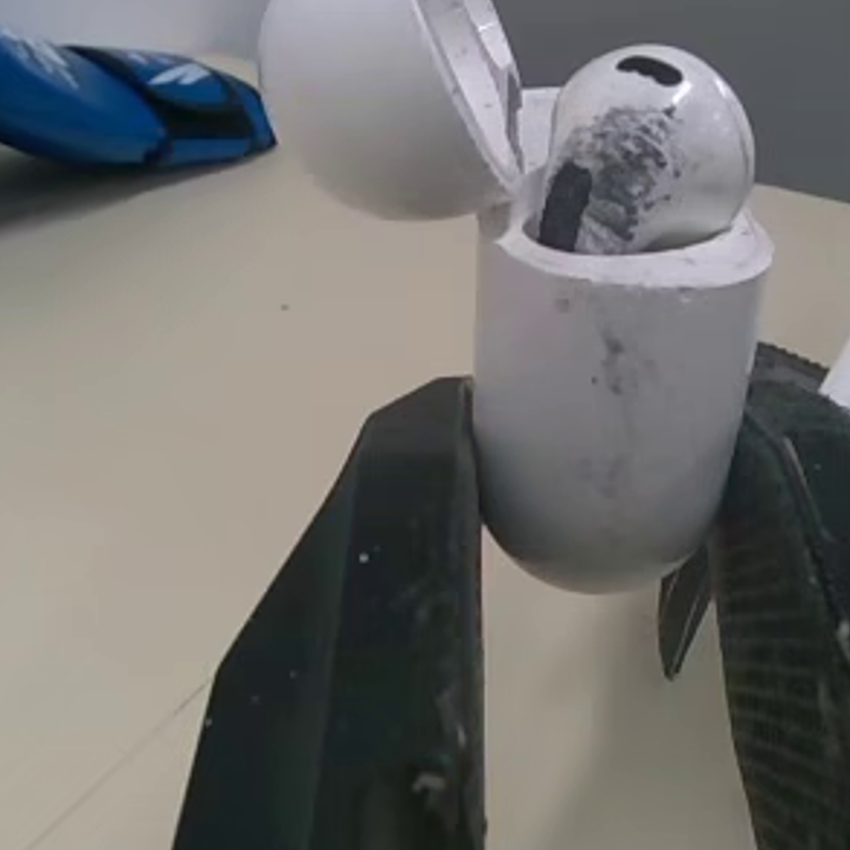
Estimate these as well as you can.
Suppose the image were accidentally flipped horizontally. Would the earbud at pixel column 651, row 169 then show up to the left or right of the lid?
a. right
b. left
b.
The earbud at pixel column 651, row 169 is not as close as the lid to which side edge of the photo, right or left?
a. left
b. right
a.
